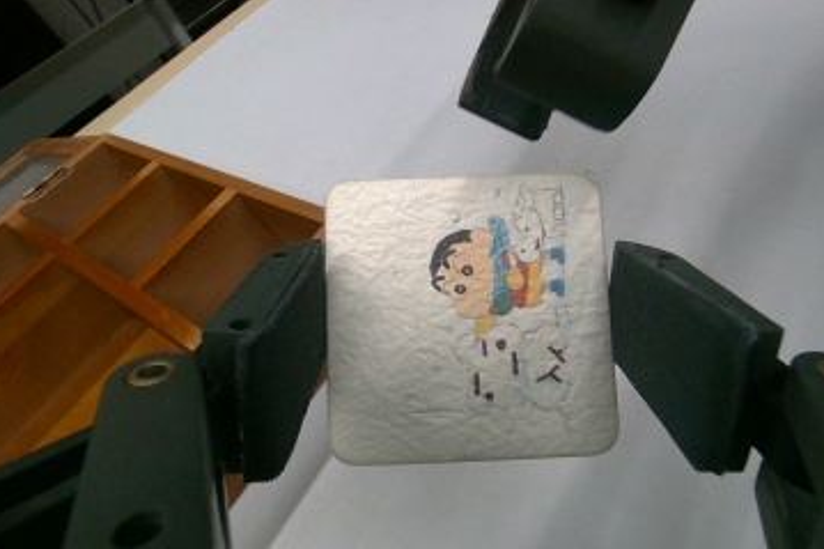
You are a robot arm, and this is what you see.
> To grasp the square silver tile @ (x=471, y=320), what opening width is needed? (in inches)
2.0
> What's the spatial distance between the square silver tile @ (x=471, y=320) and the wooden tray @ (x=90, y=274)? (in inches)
7.4
